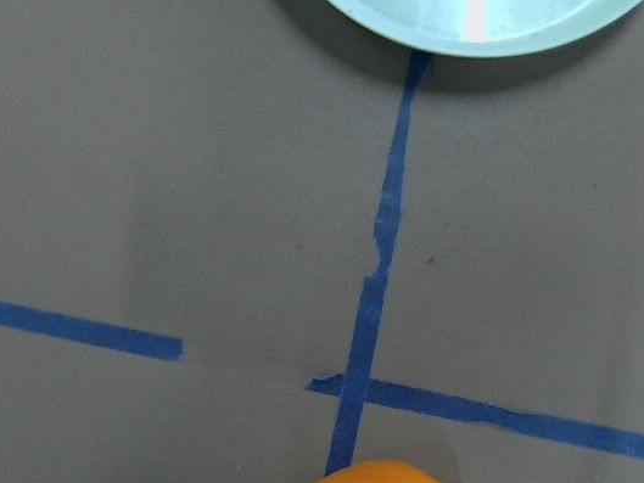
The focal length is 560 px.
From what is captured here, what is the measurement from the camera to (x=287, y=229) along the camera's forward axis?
23.4 centimetres

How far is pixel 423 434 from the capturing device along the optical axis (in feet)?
0.742

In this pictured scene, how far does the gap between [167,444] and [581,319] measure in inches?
6.93

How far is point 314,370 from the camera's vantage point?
0.229 metres

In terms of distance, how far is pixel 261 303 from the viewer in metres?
0.232

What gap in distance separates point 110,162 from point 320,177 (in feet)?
0.291

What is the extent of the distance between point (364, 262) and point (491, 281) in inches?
2.06

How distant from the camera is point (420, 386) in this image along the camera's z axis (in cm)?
22.8

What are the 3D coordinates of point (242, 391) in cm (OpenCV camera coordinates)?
(-3.2, 6.1, 22.9)

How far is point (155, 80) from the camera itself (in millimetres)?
239

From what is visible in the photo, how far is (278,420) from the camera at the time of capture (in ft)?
0.747

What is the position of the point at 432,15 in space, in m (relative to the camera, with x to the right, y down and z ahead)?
(0.045, -0.093, 0.231)

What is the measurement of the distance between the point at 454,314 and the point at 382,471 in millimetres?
69

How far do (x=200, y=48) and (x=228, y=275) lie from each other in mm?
97

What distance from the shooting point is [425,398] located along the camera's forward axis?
227mm

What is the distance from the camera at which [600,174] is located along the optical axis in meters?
0.232

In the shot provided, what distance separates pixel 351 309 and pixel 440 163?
7.1 centimetres

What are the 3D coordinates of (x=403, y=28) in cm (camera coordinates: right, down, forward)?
(3.3, -8.6, 22.8)
